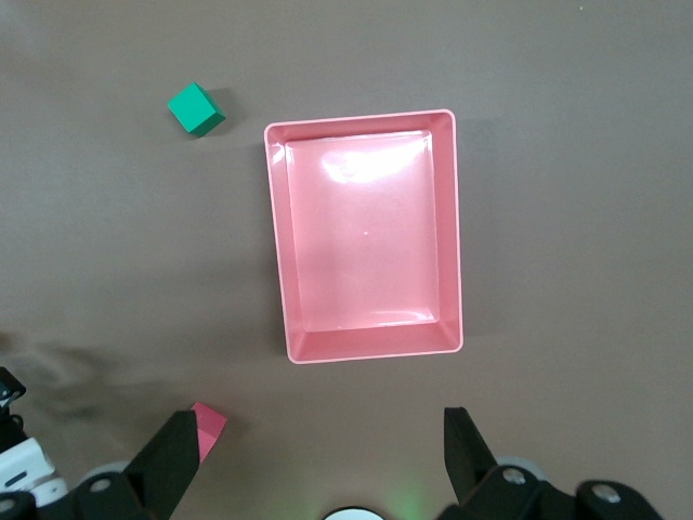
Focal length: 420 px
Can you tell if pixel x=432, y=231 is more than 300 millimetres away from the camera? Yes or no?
yes
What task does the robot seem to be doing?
Possibly putting blocks in a tray
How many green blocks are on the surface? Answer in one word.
One
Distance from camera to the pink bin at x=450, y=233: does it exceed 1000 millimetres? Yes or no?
no
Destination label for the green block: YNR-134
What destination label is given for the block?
YNR-134
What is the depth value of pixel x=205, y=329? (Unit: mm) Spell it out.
six hundred seventy-four millimetres
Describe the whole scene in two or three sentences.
A shiny pink rectangular tray sits empty on a plain grey surface, with a green block to its upper left. A pink block is partly hidden behind the left dark gripper finger at the bottom. Another dark gripper finger reaches in from the lower right, and part of a white and black device shows at the left edge.
